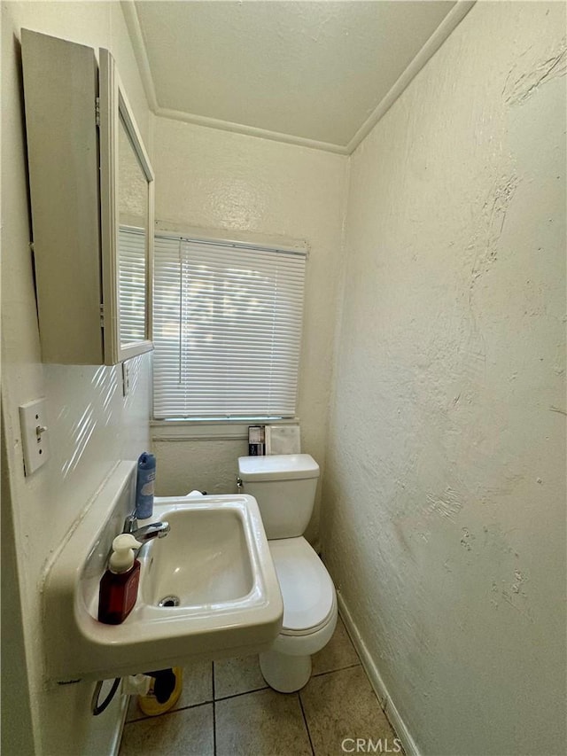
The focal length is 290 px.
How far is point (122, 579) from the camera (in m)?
0.63
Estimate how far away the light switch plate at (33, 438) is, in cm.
49.5
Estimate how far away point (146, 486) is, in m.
1.01
